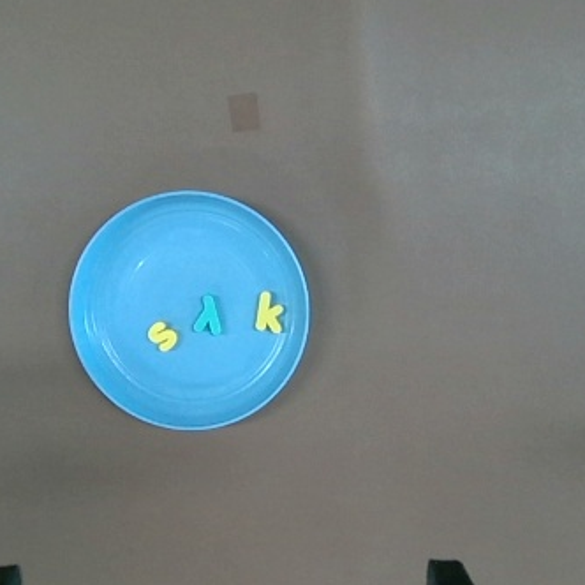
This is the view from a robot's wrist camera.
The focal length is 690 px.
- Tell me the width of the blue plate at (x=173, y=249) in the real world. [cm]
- ~19.8 cm
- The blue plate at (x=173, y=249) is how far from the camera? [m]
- ~0.572 m
